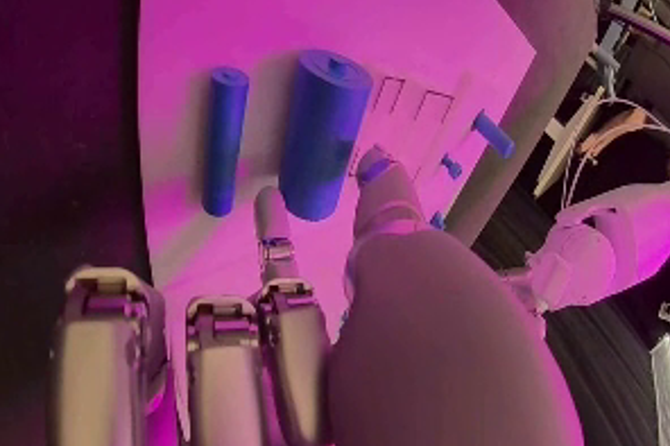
Tell me if the blue cylinder at pixel <331, 91> would slide into a 1 centimeter opening without touching the sides. (Y/N)
=> N
How much distance separates the camera from the blue cylinder at pixel <331, 91> in cm? Reply in plain English.
=> The blue cylinder at pixel <331, 91> has a depth from the camera of 10.8 centimeters.
